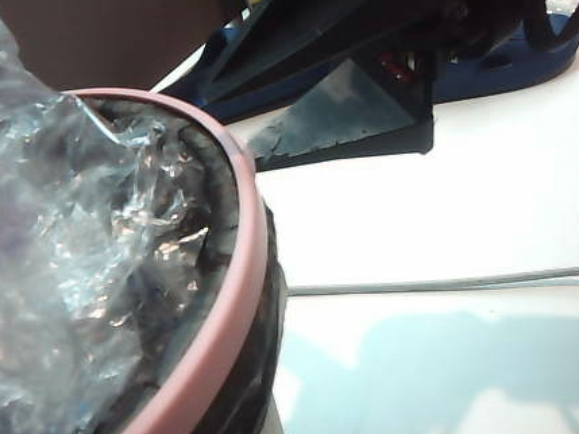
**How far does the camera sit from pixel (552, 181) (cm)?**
56.7 cm

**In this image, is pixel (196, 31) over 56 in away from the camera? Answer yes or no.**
No

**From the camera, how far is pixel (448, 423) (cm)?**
41.1 cm

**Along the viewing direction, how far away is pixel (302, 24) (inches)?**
8.1 in

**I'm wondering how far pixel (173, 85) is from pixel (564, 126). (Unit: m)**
0.441 m

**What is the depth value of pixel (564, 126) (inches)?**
24.6 in

